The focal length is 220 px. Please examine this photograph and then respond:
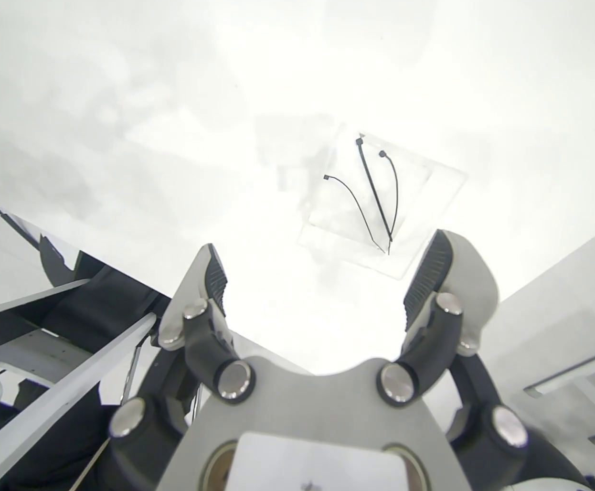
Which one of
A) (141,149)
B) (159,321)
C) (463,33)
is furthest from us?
(159,321)

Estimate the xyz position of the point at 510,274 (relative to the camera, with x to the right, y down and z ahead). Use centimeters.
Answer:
(21.3, 2.9, 19.4)

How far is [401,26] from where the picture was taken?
0.128 m

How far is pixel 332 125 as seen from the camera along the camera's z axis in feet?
0.532

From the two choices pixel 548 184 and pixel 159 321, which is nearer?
pixel 548 184

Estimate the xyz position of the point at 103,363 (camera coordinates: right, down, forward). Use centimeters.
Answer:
(-42.7, 26.0, 54.4)

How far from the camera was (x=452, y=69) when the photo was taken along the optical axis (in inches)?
5.25

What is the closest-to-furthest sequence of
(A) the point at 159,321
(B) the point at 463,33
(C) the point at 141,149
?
1. (B) the point at 463,33
2. (C) the point at 141,149
3. (A) the point at 159,321

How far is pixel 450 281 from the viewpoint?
0.074m

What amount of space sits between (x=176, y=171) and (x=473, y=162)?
258 millimetres

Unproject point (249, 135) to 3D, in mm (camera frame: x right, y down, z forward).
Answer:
(-40, -93, 176)

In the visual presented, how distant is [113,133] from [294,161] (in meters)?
0.157

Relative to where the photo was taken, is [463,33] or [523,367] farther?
[523,367]

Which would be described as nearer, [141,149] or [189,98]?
[189,98]

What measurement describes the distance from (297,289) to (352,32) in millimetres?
225

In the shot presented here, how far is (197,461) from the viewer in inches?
2.13

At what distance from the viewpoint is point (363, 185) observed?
180 millimetres

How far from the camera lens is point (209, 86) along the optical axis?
0.540 ft

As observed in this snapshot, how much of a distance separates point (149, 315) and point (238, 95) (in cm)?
72.2

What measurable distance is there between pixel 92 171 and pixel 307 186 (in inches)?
7.83

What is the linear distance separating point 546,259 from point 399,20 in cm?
24.2

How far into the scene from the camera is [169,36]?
0.154m

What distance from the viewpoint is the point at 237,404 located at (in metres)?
0.061
